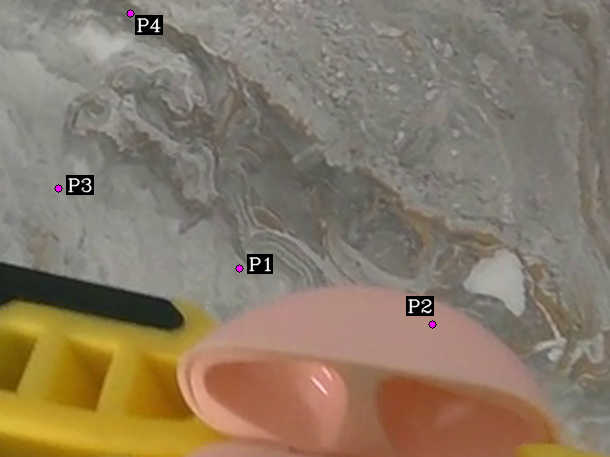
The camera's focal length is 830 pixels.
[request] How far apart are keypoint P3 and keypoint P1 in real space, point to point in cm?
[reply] 11.3
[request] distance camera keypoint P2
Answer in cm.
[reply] 10.0
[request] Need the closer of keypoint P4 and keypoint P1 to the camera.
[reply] keypoint P1
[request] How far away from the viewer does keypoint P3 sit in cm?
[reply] 38.5
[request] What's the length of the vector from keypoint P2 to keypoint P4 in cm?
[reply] 32.2
